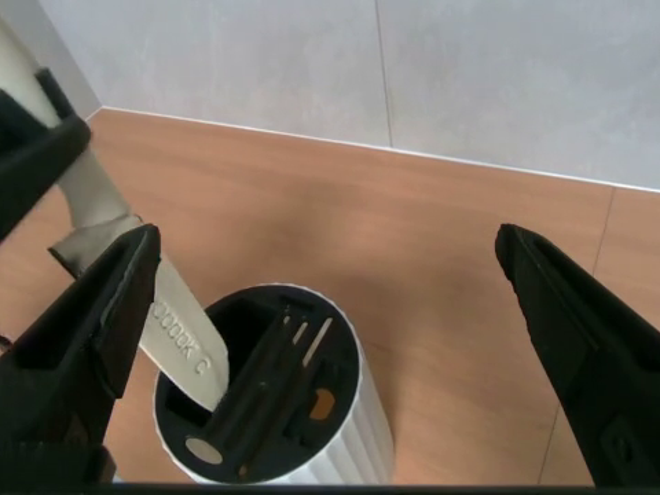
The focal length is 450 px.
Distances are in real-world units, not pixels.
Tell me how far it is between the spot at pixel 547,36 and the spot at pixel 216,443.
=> 51.3 cm
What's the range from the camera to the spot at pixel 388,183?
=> 69.6 cm
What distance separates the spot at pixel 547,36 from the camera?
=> 49.6 cm
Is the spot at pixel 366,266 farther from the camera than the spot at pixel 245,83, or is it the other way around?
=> The spot at pixel 245,83
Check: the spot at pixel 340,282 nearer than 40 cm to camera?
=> No
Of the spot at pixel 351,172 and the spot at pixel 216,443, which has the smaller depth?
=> The spot at pixel 216,443
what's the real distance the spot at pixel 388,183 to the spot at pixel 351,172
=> 6.7 cm
